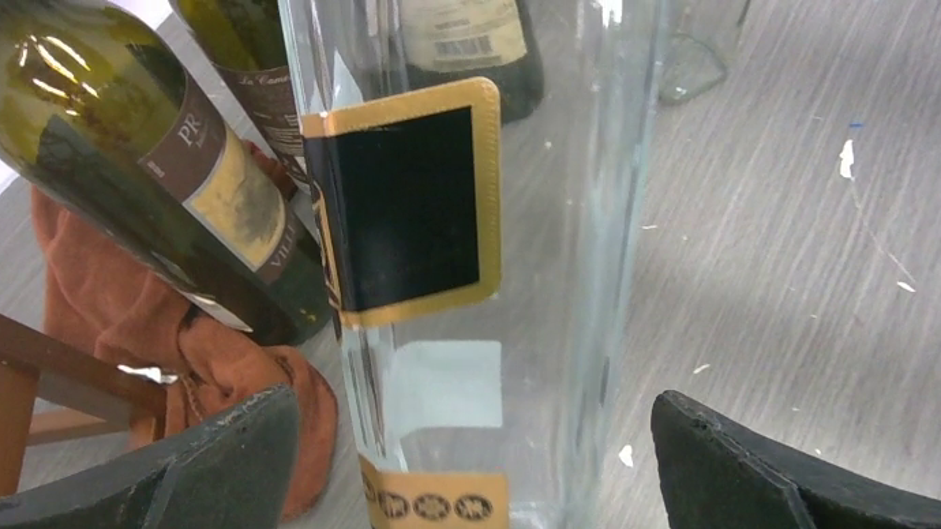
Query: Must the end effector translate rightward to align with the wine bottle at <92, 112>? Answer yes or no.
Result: no
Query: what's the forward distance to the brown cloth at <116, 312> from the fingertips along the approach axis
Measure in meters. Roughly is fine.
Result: 0.15
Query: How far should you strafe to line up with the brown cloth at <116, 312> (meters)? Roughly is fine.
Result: 0.22 left
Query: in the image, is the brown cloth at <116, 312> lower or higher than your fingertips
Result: higher
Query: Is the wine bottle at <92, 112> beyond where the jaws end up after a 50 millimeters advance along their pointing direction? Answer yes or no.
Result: yes
